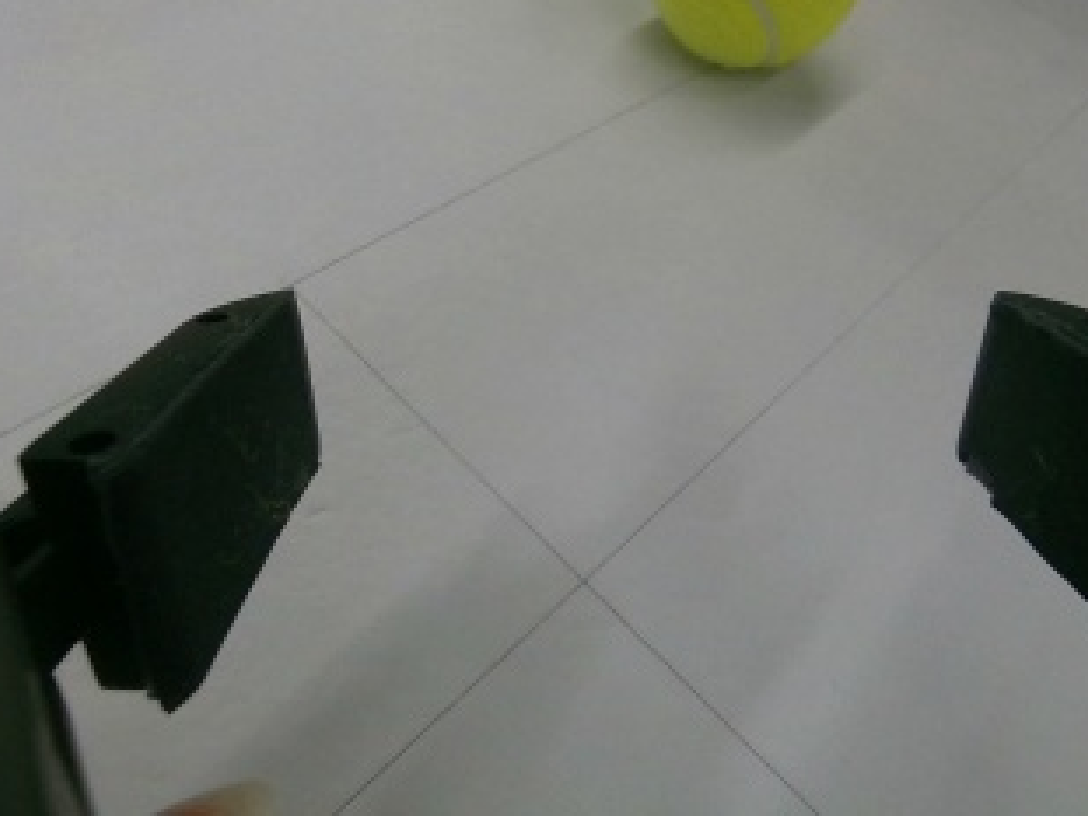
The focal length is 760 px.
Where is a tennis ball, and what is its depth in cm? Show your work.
Location: (746, 19)
Opposite edges: (666, 21), (841, 21)
Apparent size = 841 - 666 = 175 px
Actual size ≈ 5.1 cm
Distance = focal length * actual size / apparent size = 760 * 5.1 / 175 = 22.1 cm
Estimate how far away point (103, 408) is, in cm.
6.8
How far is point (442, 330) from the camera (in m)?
0.164
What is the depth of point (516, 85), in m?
0.220
